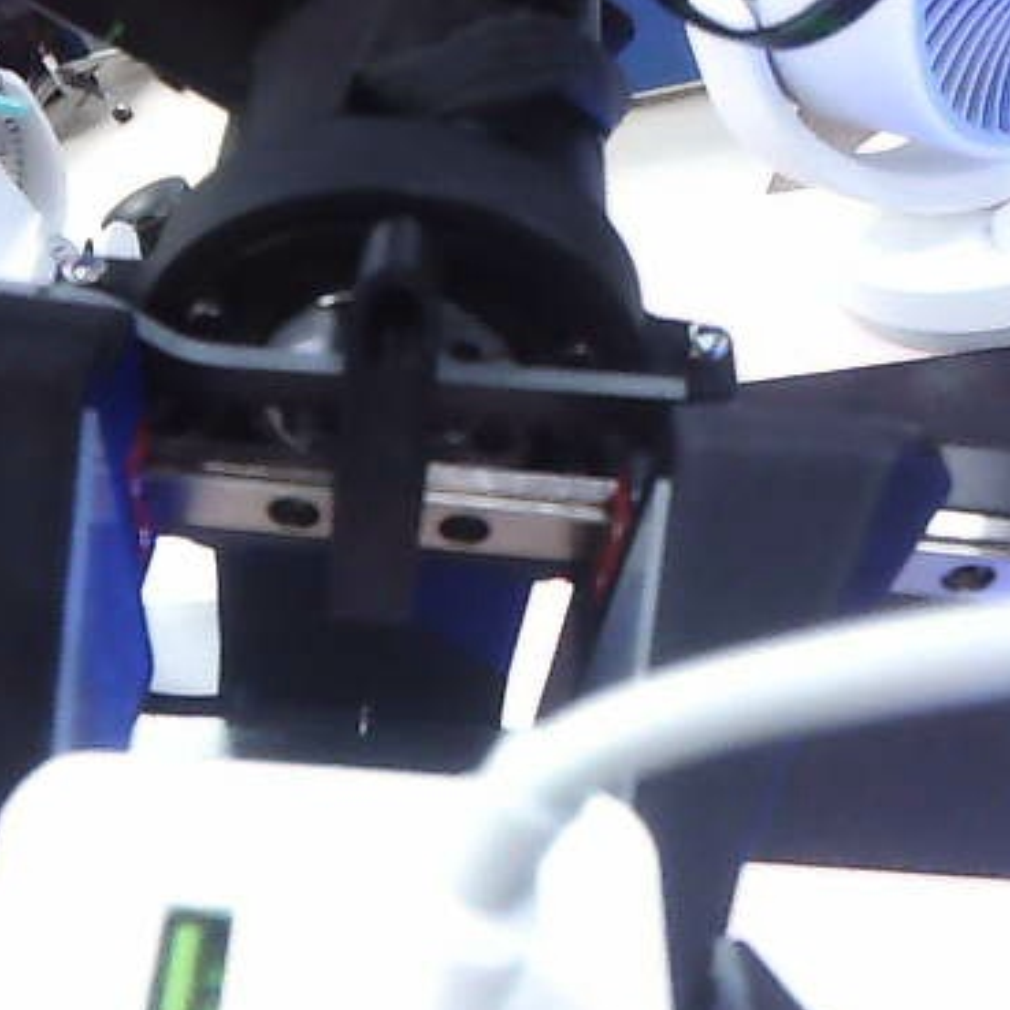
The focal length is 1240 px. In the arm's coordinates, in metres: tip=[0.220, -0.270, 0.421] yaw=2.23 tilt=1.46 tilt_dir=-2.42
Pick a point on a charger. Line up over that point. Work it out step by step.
Charger: pixel (288, 953)
Where the gripper would land: (323, 957)
Error right in the image ≈ 0.008 m (measured parallel to the ground, though from here the point appears left of the landing spot)
Error up in the image ≈ -0.011 m
Image right, in the arm's axes = (cos(yaw), sin(yaw)) = (cos(2.23), sin(2.23)) = (-0.612, 0.790)
Image up, in the arm's axes = (-sin(yaw), cos(yaw)) = (-0.790, -0.612)
Move = error right × image right + error up × image up = 0.008 × (-0.612, 0.790) + (-0.011) × (-0.790, -0.612) = (0.004, 0.013) m
Target = tip + move = (0.220, -0.270) + (0.004, 0.013) = (0.224, -0.257) m
Distance to move = √(0.004² + 0.013²) = 0.014 m
Lined up to begin with (within 0.02 m)? 0.014 < 0.02, so yes
